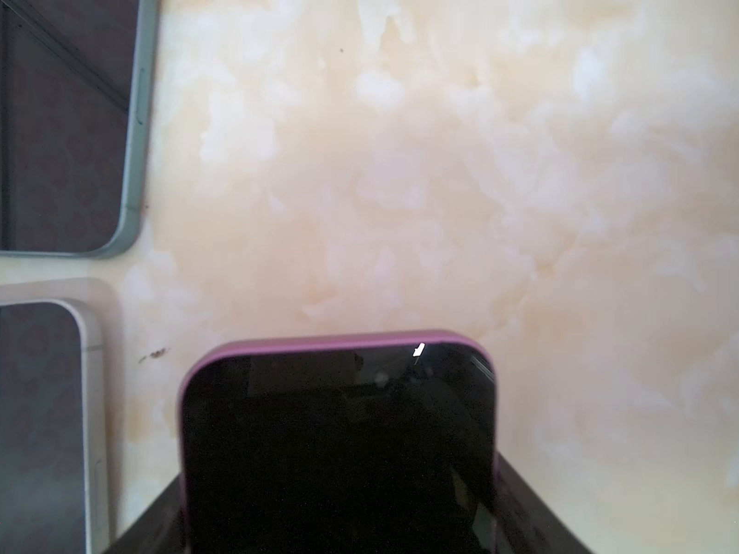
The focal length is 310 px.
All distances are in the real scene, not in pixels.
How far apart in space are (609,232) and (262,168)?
0.122 meters

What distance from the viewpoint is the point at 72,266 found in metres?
0.094

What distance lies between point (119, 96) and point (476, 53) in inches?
4.88

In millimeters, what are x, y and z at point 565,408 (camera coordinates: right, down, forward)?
(63, 40, 107)

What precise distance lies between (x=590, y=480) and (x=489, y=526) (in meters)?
0.050

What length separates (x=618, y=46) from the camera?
12.3cm

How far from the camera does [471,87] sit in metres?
0.115

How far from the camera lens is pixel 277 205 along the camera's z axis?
104 millimetres

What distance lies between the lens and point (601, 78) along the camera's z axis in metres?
0.121

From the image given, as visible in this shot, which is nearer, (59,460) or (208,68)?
(59,460)

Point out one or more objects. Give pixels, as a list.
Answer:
- purple-edged phone (334, 431)

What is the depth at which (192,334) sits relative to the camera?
96mm

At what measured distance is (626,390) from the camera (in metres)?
0.110

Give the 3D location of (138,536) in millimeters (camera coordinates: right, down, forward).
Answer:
(-45, 48, 57)

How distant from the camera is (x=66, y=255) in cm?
8.9

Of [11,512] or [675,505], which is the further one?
[675,505]

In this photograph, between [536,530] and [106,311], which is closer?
[536,530]

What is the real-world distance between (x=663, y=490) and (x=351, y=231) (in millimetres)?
128
